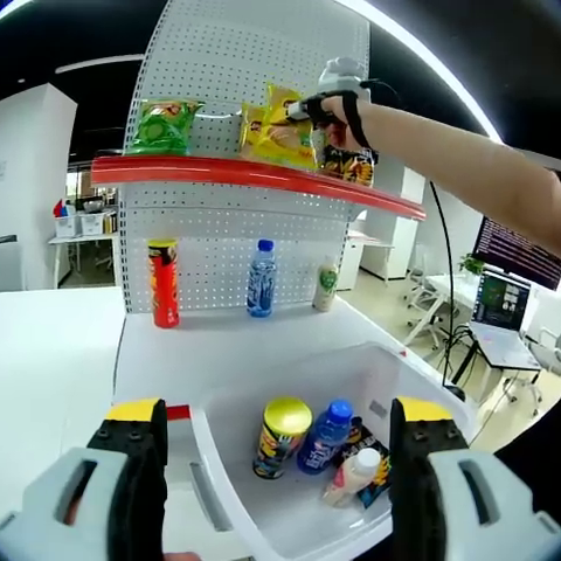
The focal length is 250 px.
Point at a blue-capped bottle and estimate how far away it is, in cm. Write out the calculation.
Position in the image: (263, 268)
Edge pixels: (257, 316), (266, 240)
Size in the image = √((266 − 257)² + (316 − 240)²) = 77 px
Actual size ≈ 20.5 cm
Distance from the camera = focal length × actual size / size in the image = 250 × 20.5 / 77 = 66.6 cm
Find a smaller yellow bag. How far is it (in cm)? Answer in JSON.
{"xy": [284, 143], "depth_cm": 38.6}
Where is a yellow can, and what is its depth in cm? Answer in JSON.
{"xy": [286, 420], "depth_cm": 31.7}
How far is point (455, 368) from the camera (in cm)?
191.8
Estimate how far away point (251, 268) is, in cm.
64.6
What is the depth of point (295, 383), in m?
0.414
